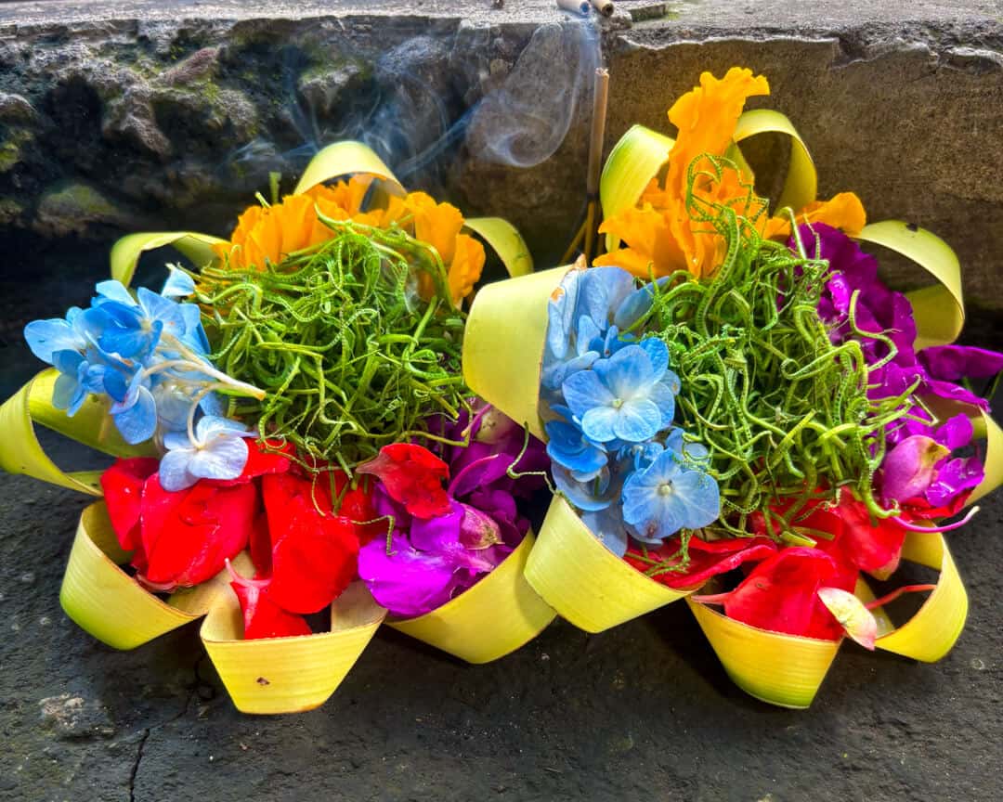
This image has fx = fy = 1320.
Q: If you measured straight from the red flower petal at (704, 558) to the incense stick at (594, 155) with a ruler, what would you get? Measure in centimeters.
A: It comes to 13.9 cm.
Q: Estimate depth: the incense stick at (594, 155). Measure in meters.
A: The depth is 0.433 m.
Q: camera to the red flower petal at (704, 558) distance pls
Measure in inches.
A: The red flower petal at (704, 558) sits about 15.0 in away.
